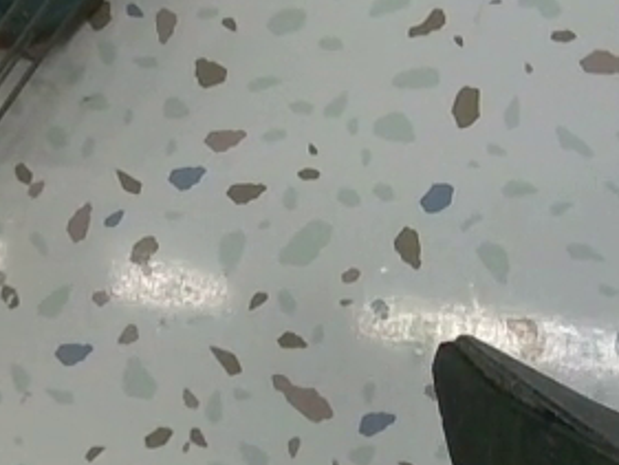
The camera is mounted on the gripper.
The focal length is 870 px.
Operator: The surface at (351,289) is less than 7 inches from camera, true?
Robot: no
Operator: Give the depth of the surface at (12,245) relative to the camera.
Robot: approx. 17.1 inches
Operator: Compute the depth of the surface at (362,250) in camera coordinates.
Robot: approx. 15.8 inches
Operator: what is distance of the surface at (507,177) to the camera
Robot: approx. 15.7 inches
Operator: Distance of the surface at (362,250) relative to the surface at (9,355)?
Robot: approx. 7.1 inches
